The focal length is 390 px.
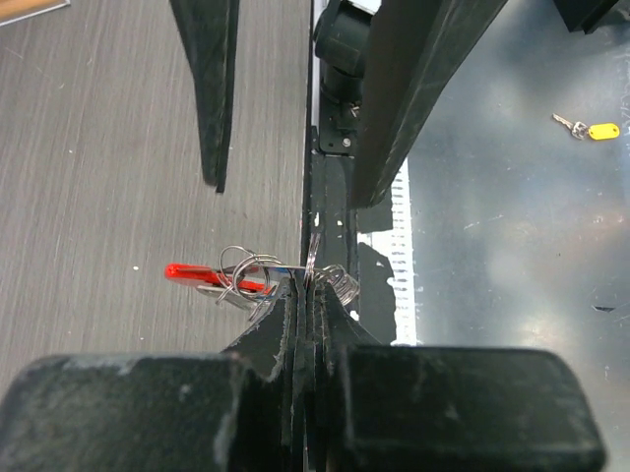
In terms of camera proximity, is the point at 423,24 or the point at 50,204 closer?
the point at 423,24

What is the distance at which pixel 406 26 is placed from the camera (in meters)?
0.092

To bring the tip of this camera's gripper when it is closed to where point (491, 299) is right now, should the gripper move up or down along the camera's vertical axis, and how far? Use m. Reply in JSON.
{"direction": "down", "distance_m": 0.057}

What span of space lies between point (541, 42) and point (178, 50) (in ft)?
1.766

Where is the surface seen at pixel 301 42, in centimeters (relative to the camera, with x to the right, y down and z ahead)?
(-2.0, -27.8, 54.7)

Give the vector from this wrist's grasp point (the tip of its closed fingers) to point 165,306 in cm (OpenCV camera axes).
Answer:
(-16.6, 5.9, 28.5)

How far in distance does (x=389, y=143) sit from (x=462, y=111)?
500 millimetres

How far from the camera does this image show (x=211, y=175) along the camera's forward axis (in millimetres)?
102

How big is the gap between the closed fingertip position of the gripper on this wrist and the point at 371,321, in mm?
318

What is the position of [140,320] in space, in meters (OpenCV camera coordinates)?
(-0.195, 0.091, 0.428)

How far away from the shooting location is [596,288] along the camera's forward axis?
490 millimetres

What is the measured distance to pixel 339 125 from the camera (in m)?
0.509

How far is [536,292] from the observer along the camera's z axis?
480 mm

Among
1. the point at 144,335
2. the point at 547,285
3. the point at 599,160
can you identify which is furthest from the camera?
the point at 599,160

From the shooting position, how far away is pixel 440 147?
520mm

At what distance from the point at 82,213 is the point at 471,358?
0.510 m

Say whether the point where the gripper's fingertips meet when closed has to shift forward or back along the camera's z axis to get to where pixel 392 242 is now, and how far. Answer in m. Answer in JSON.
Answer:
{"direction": "forward", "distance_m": 0.329}

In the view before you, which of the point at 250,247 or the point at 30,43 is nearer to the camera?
the point at 250,247

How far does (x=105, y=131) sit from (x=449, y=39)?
0.503 m

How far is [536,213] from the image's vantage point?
50.8 centimetres

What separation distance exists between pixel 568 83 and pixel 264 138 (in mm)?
459

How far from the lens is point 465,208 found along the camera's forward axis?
0.500 metres

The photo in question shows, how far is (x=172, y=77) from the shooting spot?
1.678 ft

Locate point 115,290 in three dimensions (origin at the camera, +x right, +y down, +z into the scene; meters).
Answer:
(-0.226, 0.059, 0.433)

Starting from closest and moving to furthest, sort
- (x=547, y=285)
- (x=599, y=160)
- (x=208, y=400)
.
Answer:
(x=208, y=400)
(x=547, y=285)
(x=599, y=160)

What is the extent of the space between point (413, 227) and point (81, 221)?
40.0cm

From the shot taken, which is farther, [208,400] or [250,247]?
[250,247]
